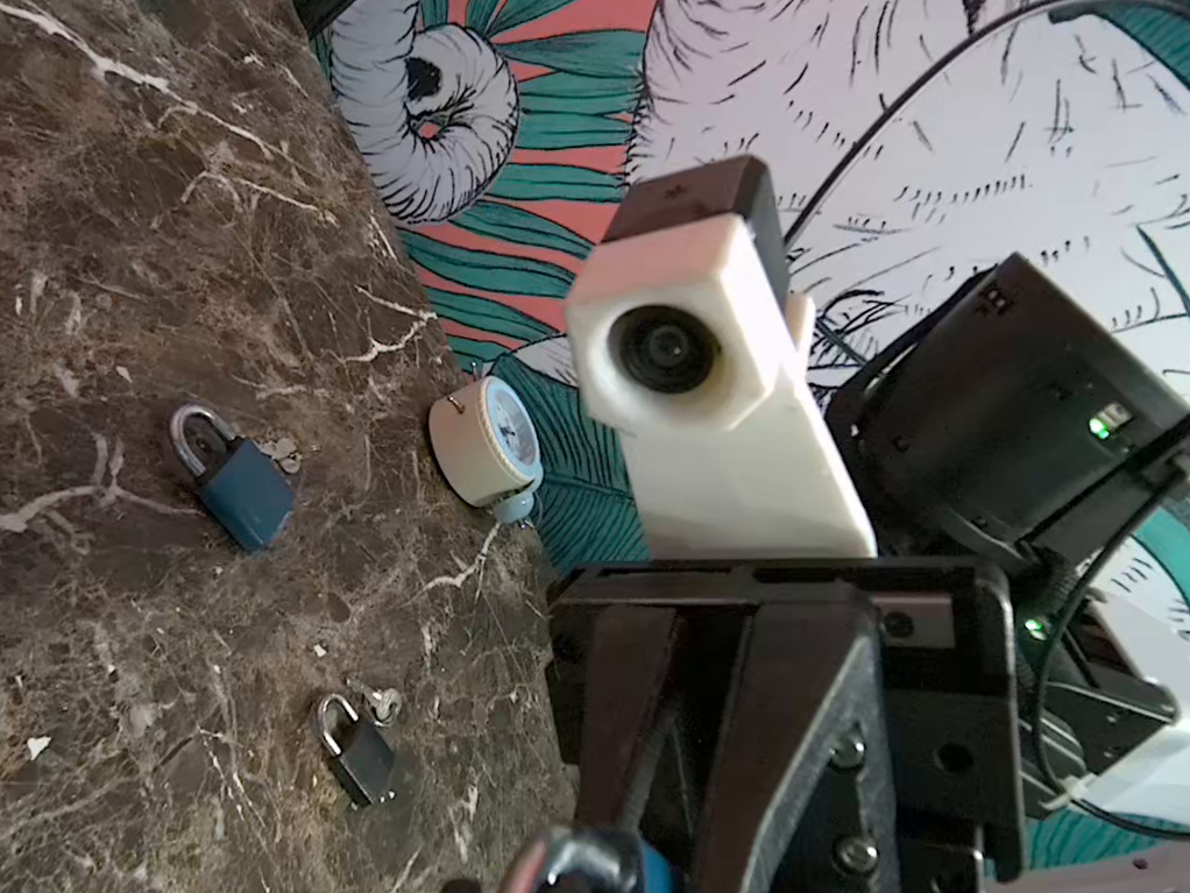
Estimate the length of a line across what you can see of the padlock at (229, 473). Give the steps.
Actual span ≈ 7.3 cm
Endpoints: (175, 412), (279, 529)
Span in pixels = √((279 − 175)² + (529 − 412)²) = 157 px
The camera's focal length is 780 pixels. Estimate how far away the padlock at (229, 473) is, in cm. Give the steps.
Depth = focal length × actual span ÷ span in pixels = 780 × 7.3 ÷ 157 = 36.3 cm
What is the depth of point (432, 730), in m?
0.46
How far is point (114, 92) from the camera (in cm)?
44.1
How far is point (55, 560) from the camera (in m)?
0.30
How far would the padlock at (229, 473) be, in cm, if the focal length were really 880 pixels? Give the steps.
Depth = focal length × actual span ÷ span in pixels = 880 × 7.3 ÷ 157 = 40.9 cm
